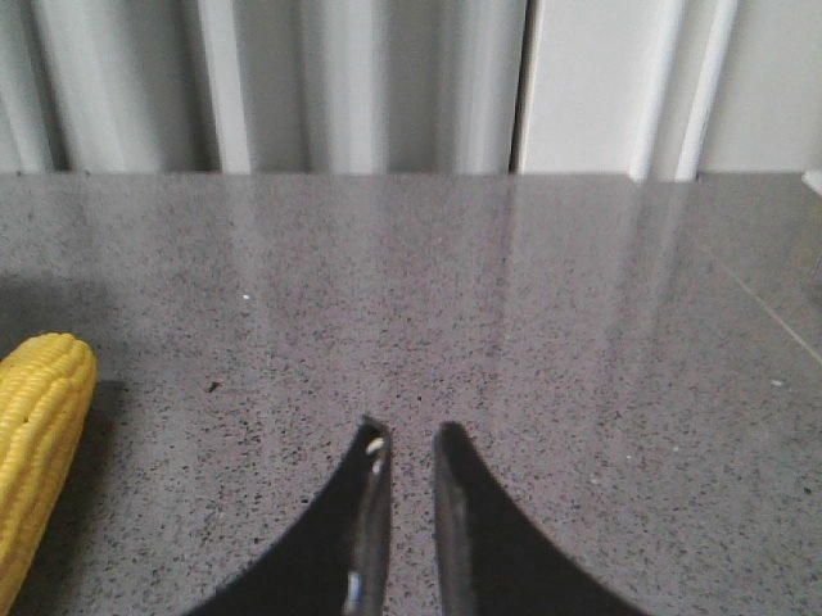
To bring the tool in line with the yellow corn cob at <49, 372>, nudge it left.
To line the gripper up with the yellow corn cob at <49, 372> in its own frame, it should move 0.159 meters left and 0.059 meters down.
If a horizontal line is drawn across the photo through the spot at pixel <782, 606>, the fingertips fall above it.
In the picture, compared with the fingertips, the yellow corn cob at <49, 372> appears higher.
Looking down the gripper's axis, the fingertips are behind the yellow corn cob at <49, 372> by 0.151 meters.
